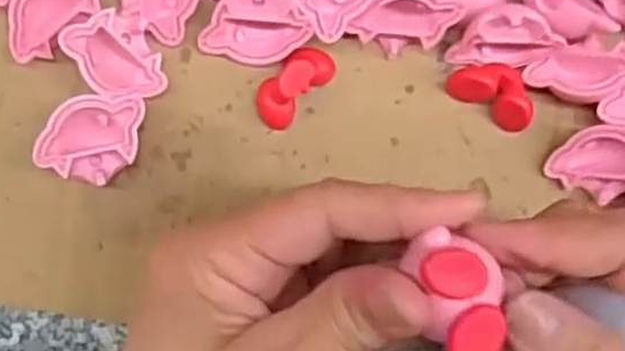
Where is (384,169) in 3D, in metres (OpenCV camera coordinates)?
(0.025, -0.002, 0.287)

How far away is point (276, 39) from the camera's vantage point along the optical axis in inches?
10.76

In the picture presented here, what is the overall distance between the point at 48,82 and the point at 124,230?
5.8 cm

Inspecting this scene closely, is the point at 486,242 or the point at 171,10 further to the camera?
the point at 171,10

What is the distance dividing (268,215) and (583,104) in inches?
5.42

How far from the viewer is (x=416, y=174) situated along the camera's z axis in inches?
11.41

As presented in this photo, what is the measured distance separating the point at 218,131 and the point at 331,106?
0.136ft

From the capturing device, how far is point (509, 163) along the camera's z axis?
0.30m

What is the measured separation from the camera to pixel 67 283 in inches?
10.36

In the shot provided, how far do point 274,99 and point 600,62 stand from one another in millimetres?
115

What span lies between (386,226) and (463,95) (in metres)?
0.10

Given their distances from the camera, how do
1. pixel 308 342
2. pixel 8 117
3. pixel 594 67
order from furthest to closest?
pixel 594 67, pixel 8 117, pixel 308 342

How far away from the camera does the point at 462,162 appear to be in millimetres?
294

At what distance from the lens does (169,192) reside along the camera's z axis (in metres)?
0.27

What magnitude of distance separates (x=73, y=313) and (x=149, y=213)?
0.143ft

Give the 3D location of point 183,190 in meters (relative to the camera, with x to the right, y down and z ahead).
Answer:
(-0.045, 0.006, 0.273)

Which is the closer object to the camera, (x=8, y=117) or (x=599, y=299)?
(x=599, y=299)

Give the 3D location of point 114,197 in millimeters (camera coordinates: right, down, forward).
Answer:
(-69, 8, 268)

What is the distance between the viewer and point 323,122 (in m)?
0.28

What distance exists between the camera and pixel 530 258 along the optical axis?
221 mm

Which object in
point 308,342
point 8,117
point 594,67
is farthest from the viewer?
point 594,67

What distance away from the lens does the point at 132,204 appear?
27.0 cm
